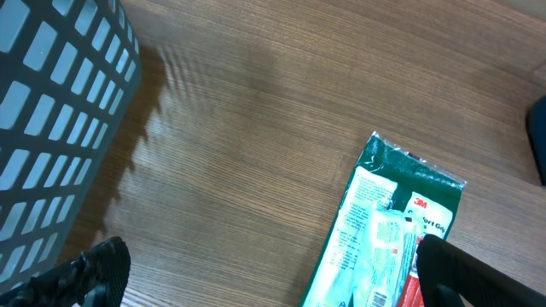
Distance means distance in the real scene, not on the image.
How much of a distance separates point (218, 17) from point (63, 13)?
0.209 meters

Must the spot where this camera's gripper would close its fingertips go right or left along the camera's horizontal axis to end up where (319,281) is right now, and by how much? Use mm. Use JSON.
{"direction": "right", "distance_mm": 50}

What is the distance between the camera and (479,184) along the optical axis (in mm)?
346

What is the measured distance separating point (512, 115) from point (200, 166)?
1.339 feet

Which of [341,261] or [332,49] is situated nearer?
[341,261]

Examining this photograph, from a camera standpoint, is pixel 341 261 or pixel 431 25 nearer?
pixel 341 261

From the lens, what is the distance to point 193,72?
32.9 cm

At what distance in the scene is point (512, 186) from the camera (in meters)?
0.350

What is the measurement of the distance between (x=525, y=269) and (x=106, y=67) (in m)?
0.507

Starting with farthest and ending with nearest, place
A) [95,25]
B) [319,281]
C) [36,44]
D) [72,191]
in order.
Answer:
[319,281]
[72,191]
[95,25]
[36,44]

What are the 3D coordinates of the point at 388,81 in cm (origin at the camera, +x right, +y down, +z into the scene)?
(14.7, -9.3, 35.1)

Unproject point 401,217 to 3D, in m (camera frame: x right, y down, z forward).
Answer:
(0.134, 0.066, 0.289)

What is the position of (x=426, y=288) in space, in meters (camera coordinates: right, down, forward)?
(0.049, 0.043, 0.087)

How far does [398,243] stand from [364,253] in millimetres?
36

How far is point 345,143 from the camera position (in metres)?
0.336

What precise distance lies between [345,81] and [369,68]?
0.038 m

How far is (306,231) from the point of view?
0.318 meters

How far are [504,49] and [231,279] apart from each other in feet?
1.518

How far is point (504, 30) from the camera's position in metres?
0.377

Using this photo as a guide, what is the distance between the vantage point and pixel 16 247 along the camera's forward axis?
0.197 metres

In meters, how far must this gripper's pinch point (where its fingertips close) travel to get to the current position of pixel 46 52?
0.169

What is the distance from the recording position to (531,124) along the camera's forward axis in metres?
0.352

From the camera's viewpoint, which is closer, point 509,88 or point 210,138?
point 210,138

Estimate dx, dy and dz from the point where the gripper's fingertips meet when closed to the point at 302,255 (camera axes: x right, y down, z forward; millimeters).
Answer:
(34, 82, 219)

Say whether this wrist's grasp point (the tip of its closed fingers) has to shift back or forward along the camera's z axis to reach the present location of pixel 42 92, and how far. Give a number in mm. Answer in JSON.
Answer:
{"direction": "forward", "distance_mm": 68}

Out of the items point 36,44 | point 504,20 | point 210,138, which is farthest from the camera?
point 504,20

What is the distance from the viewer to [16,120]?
0.152 m
